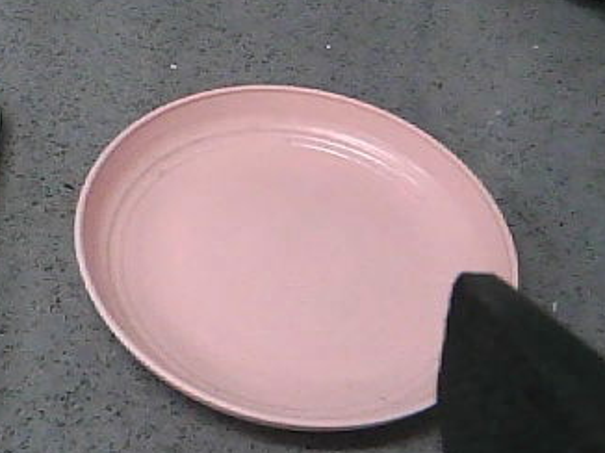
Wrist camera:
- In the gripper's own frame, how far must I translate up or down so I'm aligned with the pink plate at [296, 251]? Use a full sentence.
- The up/down move of the end effector in its own frame that lines it up with the pink plate at [296, 251] is 0.146m down.
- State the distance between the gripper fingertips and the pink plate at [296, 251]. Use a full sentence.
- The pink plate at [296, 251] is located 0.315m from the end effector's fingertips.
